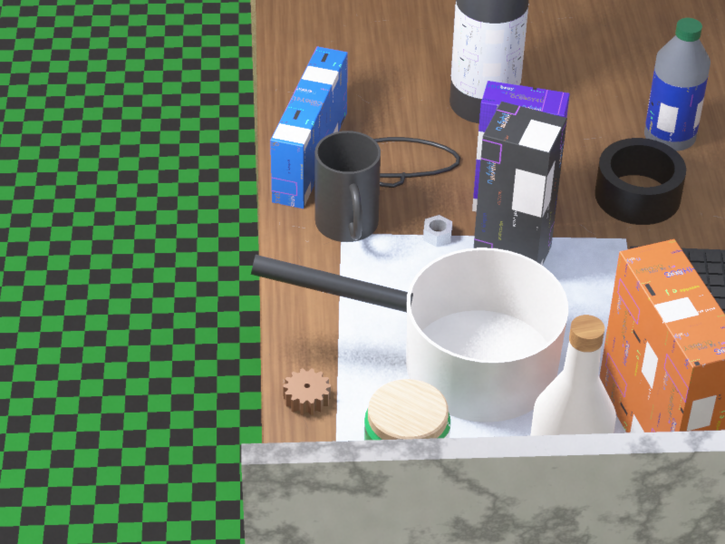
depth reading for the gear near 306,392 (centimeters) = 191
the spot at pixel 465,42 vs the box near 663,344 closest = box near 663,344
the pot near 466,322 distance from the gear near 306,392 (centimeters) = 21
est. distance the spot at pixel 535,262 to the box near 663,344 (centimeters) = 23
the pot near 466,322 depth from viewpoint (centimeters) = 201
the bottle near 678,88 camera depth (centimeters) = 216
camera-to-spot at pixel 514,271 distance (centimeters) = 197
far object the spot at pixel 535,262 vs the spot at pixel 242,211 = spot at pixel 242,211
